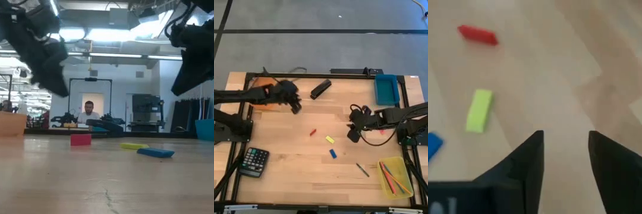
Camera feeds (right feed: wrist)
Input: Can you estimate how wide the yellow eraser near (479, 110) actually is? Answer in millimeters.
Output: 23 millimeters
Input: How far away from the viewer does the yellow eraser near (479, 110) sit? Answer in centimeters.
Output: 22.1 centimeters
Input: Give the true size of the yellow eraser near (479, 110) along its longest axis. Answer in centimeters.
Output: 5.0 centimeters
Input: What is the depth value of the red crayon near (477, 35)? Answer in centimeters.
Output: 24.6 centimeters
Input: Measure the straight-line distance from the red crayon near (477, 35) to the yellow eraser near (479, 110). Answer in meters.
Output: 0.099 meters
